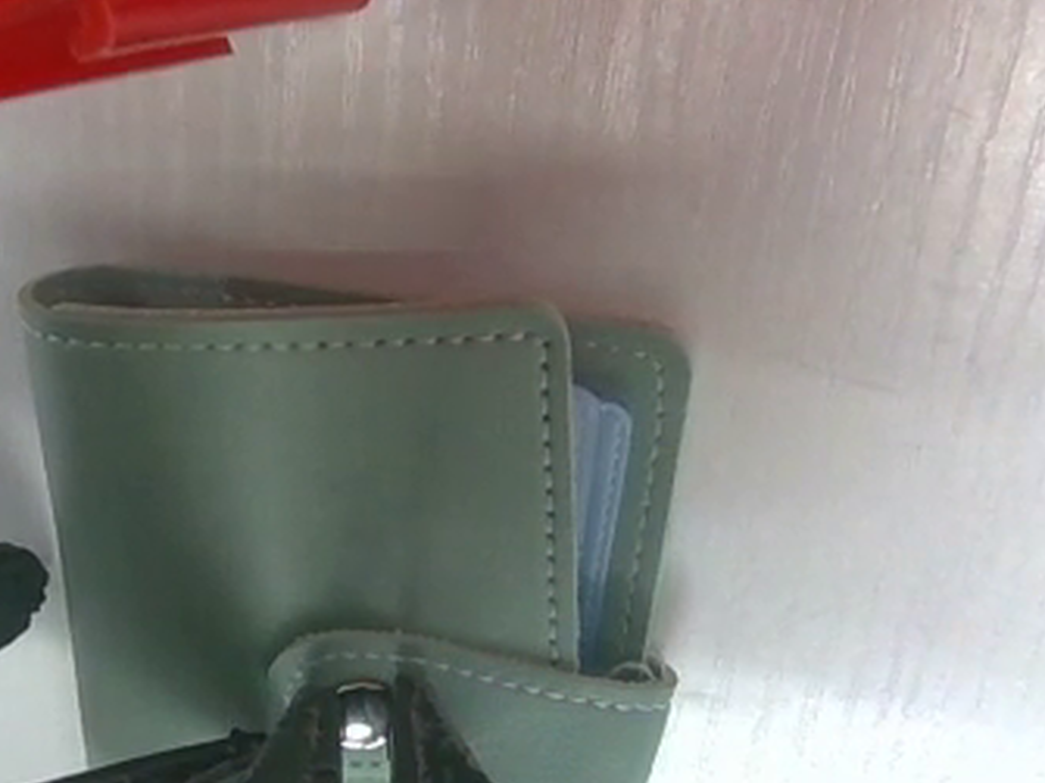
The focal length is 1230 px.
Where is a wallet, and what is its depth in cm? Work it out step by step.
Pixel: (319, 485)
Edges: (61, 543), (652, 593)
Span in pixels = √((652 - 61)² + (593 - 543)²) = 593 px
Physical span ≈ 7.9 cm
Distance = focal length × physical span / span in pixels = 1230 × 7.9 / 593 = 16.4 cm
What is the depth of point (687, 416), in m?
0.142
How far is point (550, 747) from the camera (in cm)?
15.8
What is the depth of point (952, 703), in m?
0.148
